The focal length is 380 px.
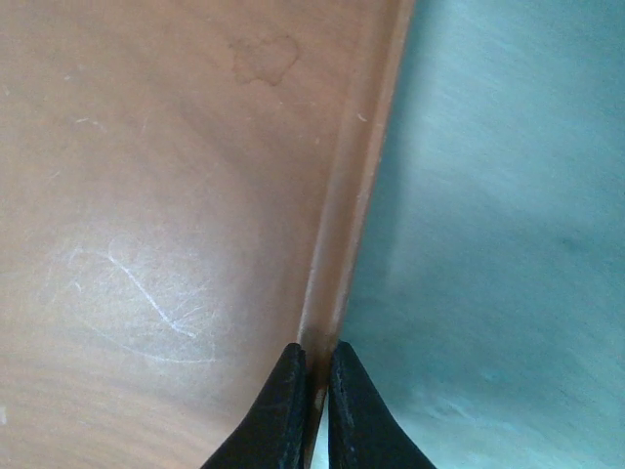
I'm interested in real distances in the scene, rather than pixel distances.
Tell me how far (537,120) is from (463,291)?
4.4 centimetres

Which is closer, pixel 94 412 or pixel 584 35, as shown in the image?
pixel 584 35

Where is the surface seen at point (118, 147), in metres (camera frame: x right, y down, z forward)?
(-0.049, -0.021, 0.095)

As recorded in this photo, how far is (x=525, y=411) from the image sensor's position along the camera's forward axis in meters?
0.10

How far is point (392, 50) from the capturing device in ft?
0.29

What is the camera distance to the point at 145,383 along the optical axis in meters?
0.10

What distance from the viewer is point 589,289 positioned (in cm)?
9.2

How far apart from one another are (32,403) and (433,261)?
4.61 inches

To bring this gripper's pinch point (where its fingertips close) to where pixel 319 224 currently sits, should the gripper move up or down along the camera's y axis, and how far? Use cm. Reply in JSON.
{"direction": "up", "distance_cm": 3.5}

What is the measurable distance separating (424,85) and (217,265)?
66mm

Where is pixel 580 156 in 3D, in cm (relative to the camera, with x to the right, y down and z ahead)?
(6.2, -1.8, 8.8)

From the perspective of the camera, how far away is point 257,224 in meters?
0.09

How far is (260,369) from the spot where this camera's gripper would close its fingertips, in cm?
1.6

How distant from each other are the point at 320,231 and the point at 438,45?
2.00 inches

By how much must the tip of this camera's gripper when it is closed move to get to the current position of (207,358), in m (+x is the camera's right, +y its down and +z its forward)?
(-0.029, 0.000, 0.004)

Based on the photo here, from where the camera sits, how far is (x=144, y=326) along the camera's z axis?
0.10 m

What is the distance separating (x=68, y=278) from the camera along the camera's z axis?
0.333 feet

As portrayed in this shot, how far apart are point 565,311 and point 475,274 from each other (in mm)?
24

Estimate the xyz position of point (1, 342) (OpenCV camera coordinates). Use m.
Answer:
(-0.087, 0.031, 0.106)

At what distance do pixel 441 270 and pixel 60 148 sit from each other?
0.10 m

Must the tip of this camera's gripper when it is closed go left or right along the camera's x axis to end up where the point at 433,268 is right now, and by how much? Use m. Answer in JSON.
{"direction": "right", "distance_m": 0.028}

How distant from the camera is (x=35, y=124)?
0.10 m

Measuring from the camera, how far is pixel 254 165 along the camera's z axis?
92 mm
